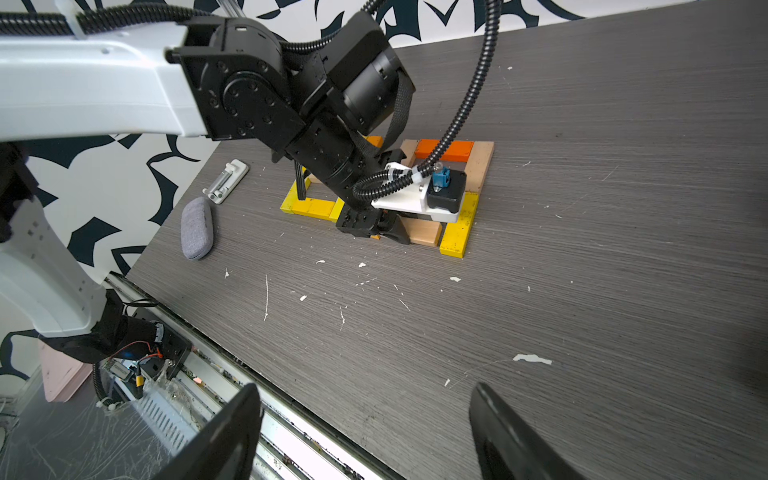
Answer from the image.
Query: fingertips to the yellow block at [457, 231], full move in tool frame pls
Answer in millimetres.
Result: 110 mm to the right / 57 mm down / 260 mm forward.
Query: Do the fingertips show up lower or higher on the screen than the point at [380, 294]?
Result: Lower.
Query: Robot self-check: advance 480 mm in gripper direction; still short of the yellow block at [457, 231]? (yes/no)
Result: No
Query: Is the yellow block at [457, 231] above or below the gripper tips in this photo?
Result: Above.
